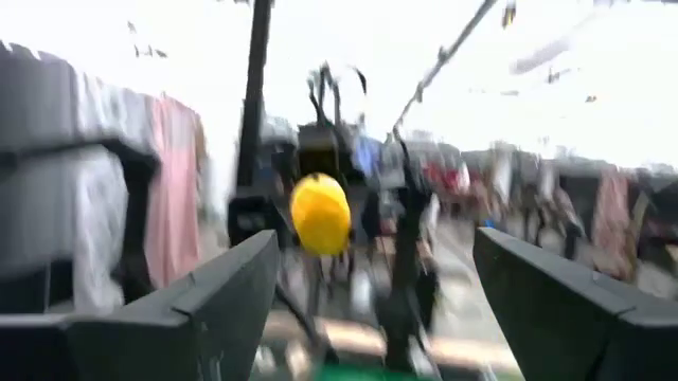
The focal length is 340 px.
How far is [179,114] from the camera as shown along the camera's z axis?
3388 millimetres

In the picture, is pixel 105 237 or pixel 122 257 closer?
pixel 122 257

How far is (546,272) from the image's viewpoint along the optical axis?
0.247ft

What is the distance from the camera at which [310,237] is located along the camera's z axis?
0.856ft

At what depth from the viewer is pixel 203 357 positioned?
2.48 inches

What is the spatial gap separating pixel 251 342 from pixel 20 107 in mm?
2957

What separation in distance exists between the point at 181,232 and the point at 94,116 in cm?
132.8

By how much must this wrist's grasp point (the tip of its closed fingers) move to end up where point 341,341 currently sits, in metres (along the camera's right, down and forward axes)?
(-0.007, 0.351, 0.734)

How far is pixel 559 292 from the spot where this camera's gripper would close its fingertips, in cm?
5.2

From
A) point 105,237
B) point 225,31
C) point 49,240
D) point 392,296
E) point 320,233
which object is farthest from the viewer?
point 225,31

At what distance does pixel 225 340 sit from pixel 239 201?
0.281 m

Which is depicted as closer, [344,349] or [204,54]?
[344,349]

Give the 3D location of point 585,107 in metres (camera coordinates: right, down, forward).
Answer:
(3.084, -1.052, 4.286)

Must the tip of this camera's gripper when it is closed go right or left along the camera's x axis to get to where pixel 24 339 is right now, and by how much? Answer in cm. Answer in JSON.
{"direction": "left", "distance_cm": 4.2}

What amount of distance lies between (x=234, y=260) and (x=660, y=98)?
516.9 centimetres

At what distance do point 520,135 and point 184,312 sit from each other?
5428mm

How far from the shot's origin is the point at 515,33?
158.87 inches

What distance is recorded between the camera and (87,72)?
7.729 ft

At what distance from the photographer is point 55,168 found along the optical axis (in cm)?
210.1

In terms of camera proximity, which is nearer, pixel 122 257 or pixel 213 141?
pixel 122 257

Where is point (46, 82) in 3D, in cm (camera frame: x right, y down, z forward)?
(-191.4, -70.9, 221.5)

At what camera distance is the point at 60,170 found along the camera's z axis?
2137mm

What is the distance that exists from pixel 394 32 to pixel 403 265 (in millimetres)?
3623

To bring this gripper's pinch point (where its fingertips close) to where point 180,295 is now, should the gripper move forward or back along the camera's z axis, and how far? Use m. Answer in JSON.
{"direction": "back", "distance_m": 0.045}

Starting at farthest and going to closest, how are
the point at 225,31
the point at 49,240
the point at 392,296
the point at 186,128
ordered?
the point at 225,31 → the point at 186,128 → the point at 49,240 → the point at 392,296

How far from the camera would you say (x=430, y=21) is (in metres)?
3.646

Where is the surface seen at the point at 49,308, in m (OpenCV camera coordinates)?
(-1.824, 0.738, 2.134)
